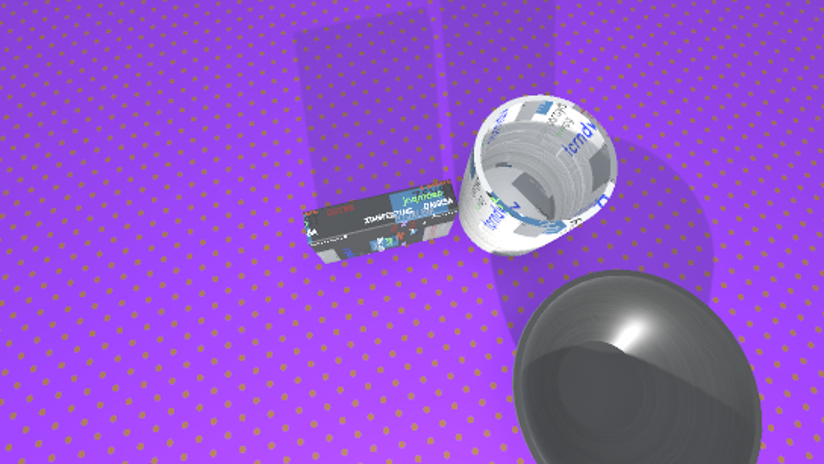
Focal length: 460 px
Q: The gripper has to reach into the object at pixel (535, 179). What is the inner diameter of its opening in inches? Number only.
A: 3.3
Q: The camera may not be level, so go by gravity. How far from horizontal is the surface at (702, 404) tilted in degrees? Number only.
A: 50
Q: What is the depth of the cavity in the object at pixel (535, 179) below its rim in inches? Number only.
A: 4.4
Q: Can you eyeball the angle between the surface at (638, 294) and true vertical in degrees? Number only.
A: 30
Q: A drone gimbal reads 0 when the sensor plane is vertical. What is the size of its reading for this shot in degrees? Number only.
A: 77
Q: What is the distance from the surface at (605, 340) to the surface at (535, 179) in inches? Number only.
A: 5.6
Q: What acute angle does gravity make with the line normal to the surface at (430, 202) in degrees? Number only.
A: 0
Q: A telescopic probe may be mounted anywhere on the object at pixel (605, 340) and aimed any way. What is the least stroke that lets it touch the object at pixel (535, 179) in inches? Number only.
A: 1.2
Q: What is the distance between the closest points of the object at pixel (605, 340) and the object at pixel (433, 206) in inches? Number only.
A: 3.3
